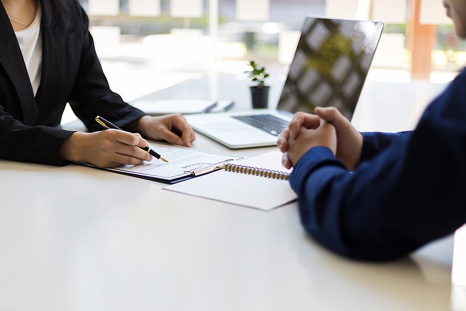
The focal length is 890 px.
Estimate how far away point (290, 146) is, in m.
1.392
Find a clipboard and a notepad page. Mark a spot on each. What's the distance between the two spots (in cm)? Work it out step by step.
Clipboard: at (176, 164), depth ≈ 153.6 cm
Notepad page: at (243, 184), depth ≈ 142.2 cm
Offset in the image plane ≈ 11.8 cm
Depth offset = 153.6 − 142.2 = 11.4 cm
Distance = √(offset in the image plane² + depth offset²) = √(11.8² + 11.4²) = 16.4 cm
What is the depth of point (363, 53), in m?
1.836
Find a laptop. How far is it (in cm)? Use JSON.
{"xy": [305, 82], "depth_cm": 196.0}
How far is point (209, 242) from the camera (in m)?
1.221
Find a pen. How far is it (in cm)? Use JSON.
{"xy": [115, 127], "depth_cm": 163.4}
